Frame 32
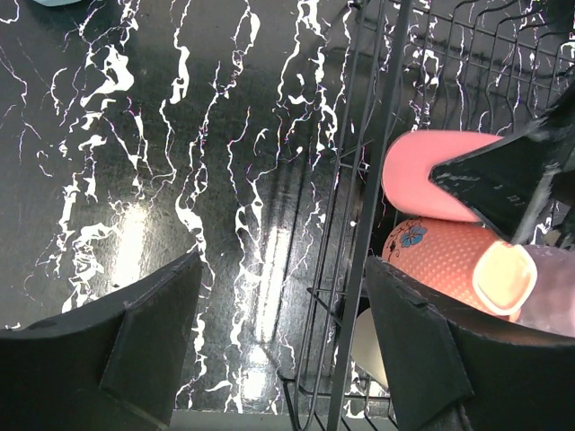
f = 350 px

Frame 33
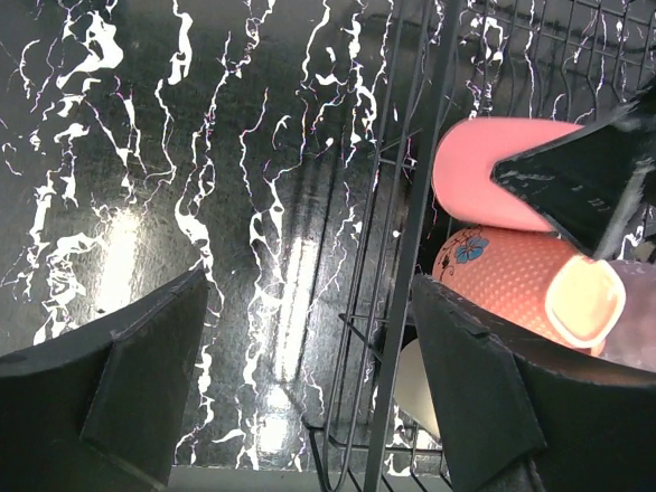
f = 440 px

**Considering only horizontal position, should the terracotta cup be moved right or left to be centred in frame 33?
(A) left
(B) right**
(A) left

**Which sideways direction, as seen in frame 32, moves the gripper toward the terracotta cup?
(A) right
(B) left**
(A) right

